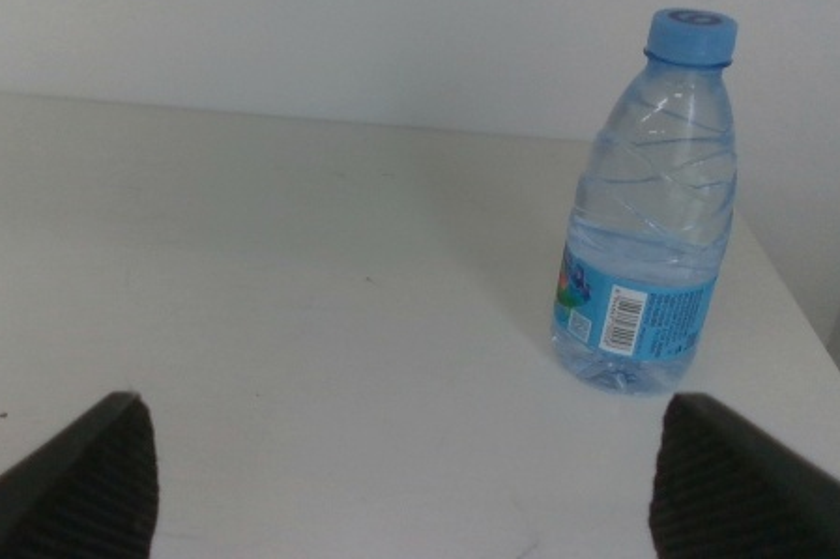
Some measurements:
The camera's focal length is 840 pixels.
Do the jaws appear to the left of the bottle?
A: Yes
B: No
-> A
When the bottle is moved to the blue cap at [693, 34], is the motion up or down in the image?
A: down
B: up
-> B
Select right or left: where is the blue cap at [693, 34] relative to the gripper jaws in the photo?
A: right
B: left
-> A
